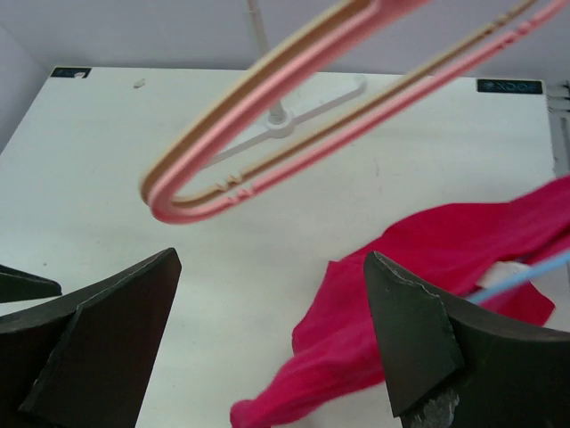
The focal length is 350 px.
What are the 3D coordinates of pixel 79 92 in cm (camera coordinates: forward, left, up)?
(82.4, 49.1, 30.3)

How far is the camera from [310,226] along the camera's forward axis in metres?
0.584

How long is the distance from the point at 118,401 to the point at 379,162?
578 mm

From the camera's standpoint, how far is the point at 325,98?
0.677 metres

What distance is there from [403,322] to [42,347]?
0.090 m

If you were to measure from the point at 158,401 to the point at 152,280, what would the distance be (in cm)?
47.6

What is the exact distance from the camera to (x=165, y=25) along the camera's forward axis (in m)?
0.716

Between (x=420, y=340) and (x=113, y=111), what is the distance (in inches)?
33.55

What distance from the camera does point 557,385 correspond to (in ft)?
0.161

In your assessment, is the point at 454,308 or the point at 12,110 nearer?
the point at 454,308

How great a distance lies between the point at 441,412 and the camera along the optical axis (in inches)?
3.08

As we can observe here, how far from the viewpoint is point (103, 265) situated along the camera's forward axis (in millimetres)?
614

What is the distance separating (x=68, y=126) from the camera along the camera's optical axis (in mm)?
782

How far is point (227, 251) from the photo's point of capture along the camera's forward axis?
588mm

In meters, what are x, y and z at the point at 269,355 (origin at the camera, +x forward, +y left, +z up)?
(0.507, 0.023, -0.198)

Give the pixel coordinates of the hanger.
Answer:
(525, 275)

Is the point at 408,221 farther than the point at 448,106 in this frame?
No

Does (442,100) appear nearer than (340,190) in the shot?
No
